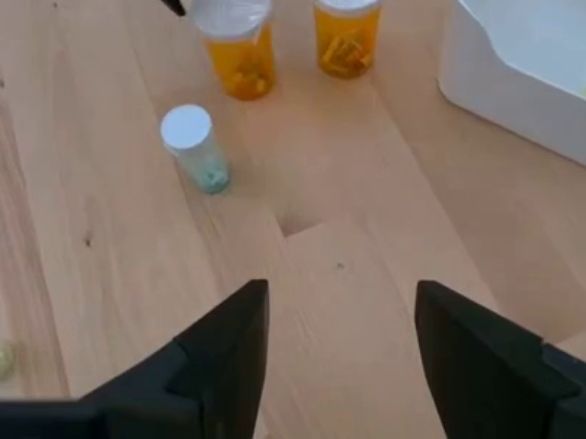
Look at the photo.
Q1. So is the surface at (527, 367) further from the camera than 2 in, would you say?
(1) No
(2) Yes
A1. (2) Yes

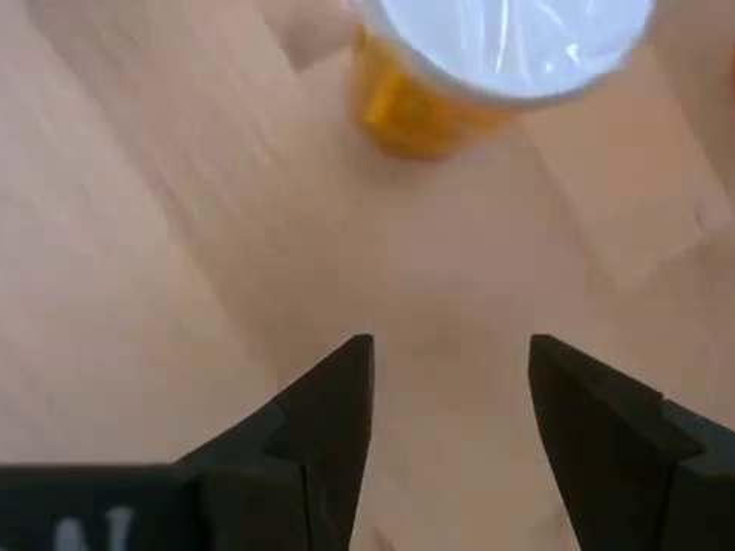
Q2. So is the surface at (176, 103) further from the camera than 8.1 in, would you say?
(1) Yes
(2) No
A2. (2) No

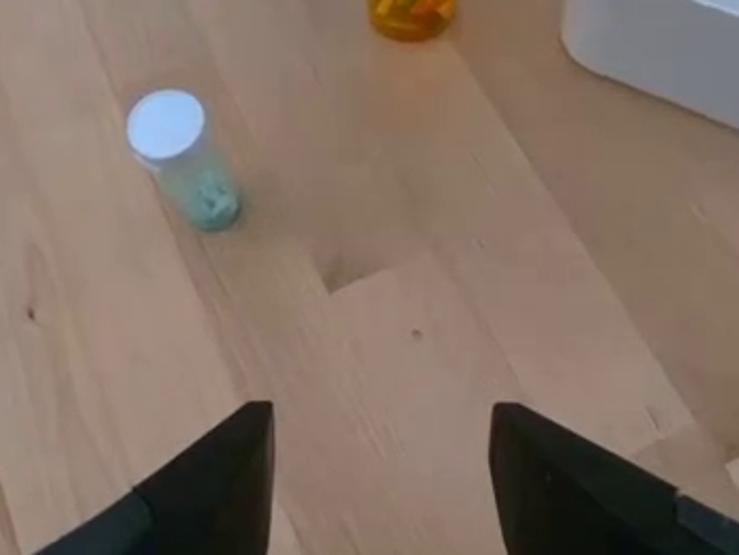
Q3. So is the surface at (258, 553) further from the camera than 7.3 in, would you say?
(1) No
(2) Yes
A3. (1) No

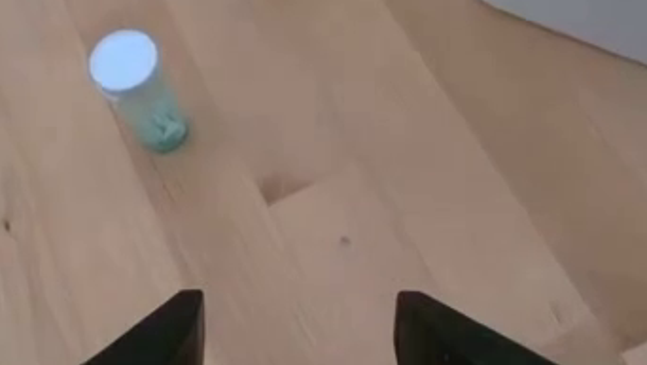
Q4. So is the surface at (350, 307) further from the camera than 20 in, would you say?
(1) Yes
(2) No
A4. (2) No

